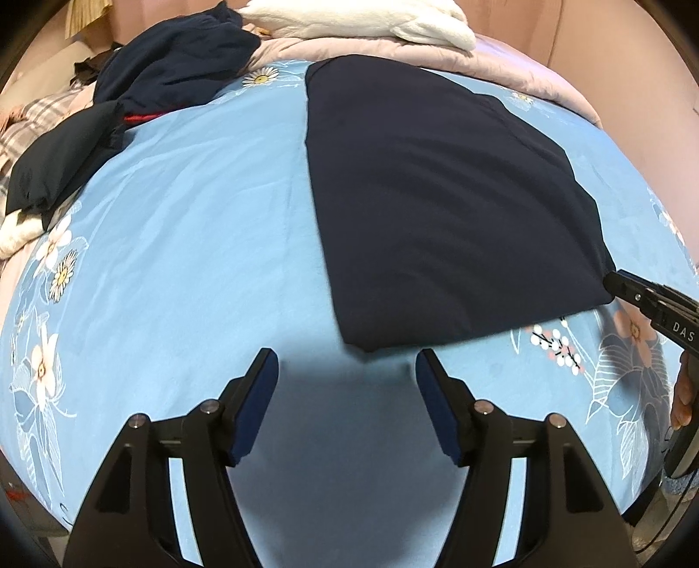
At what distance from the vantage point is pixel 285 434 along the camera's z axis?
0.379 feet

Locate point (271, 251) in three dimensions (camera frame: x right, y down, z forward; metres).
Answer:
(-0.051, -0.024, 0.171)

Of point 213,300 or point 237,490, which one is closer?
point 237,490

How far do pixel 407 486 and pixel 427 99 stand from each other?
0.954 ft

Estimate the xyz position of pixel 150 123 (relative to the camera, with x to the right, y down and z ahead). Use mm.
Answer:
(-343, -284, 301)

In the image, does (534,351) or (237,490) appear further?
(534,351)

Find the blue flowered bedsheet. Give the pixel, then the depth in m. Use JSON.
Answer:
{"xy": [196, 218], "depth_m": 0.189}

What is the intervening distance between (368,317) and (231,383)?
7.1 centimetres

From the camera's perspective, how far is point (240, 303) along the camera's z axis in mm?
152

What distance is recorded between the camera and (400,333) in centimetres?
12.8

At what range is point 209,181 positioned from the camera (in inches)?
8.41

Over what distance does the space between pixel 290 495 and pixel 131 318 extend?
0.156 meters

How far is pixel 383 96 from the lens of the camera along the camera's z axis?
0.199 meters

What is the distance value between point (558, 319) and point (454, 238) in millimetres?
100

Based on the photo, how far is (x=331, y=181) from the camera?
6.76 inches

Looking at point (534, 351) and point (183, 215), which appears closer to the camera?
point (534, 351)

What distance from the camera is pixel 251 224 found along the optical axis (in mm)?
184

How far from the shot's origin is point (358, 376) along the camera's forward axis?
0.131 m

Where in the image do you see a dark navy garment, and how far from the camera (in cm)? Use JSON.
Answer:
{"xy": [437, 196], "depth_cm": 15.3}
